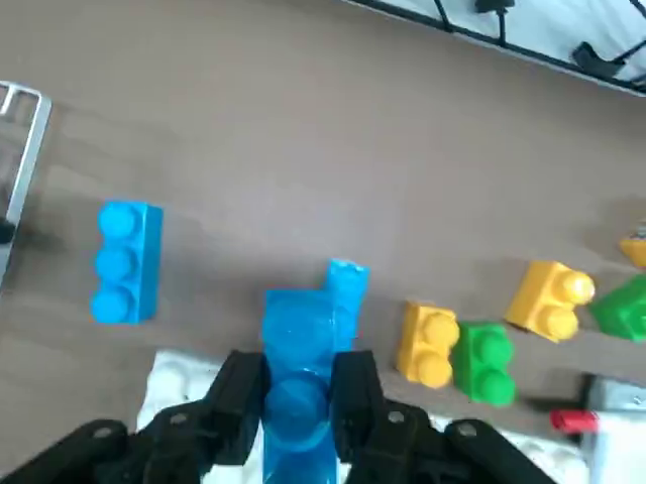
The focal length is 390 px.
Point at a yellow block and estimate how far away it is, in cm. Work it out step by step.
Pixel: (552, 289)
Edges: (536, 333), (566, 267)
Size in pixels = √((566 − 536)² + (333 − 267)²) = 72 px
True size ≈ 6.1 cm
Distance = focal length × true size ÷ size in pixels = 390 × 6.1 ÷ 72 = 33.0 cm
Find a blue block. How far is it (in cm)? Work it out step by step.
Pixel: (126, 264)
Edges: (122, 322), (131, 201)
Size in pixels = √((131 − 122)² + (322 − 201)²) = 121 px
True size ≈ 9.1 cm
Distance = focal length × true size ÷ size in pixels = 390 × 9.1 ÷ 121 = 29.3 cm
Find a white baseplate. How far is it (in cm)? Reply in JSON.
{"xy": [180, 378], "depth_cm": 30.4}
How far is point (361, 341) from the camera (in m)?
0.35
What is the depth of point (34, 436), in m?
0.33
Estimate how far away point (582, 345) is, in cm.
37.1
